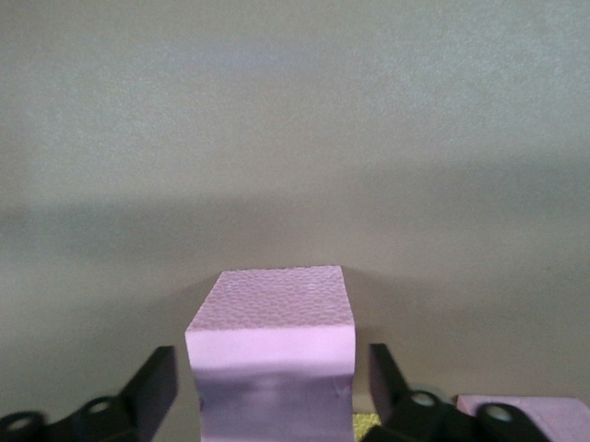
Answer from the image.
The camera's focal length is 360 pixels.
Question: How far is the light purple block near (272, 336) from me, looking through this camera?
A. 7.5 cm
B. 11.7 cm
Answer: B

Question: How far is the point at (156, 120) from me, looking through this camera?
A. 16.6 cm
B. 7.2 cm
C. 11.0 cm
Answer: A

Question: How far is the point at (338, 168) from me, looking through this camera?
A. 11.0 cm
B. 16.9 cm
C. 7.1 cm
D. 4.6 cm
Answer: B

